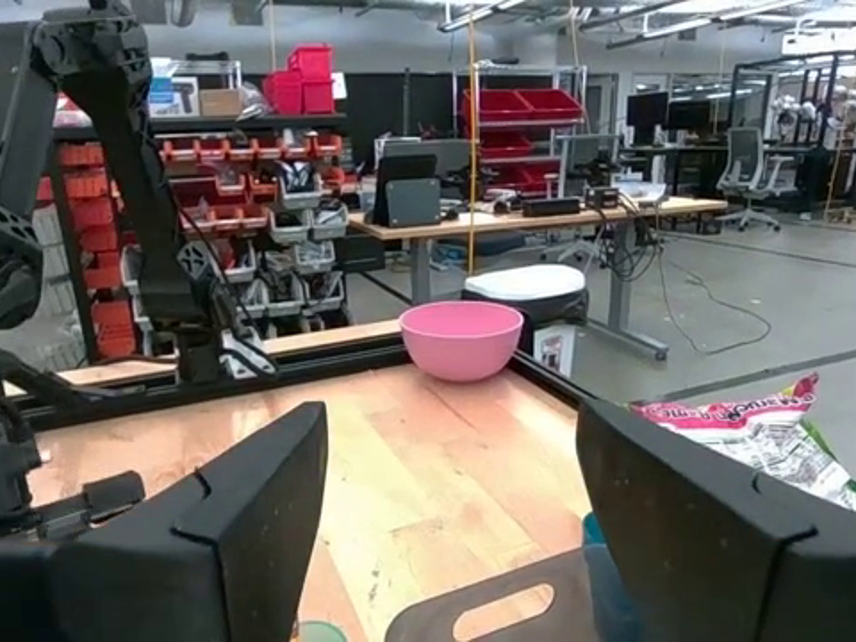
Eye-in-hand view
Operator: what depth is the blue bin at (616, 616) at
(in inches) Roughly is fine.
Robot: 12 inches
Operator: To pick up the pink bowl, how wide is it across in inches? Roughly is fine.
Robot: 5 inches
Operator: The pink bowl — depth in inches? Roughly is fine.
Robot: 26 inches
